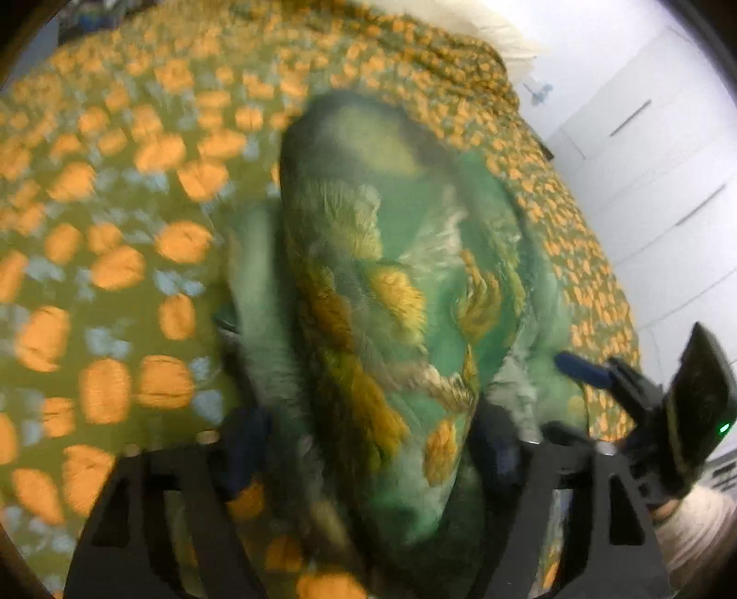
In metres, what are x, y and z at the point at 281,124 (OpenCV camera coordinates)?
(-0.092, -0.199, 0.256)

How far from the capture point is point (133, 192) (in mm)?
154

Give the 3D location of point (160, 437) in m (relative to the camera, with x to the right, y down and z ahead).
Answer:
(-0.099, 0.063, 0.100)

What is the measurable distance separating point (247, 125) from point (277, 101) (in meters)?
0.080

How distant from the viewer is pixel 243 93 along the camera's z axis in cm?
26.0

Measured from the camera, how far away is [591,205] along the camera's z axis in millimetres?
1523

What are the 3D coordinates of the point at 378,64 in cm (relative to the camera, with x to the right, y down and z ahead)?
(3.3, -61.3, 52.8)

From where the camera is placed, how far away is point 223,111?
23.3 centimetres

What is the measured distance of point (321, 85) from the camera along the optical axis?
1.121ft

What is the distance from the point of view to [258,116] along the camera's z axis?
250 millimetres

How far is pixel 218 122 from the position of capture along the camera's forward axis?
0.732ft

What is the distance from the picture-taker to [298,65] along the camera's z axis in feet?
1.159

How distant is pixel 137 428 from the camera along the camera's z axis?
0.311 feet
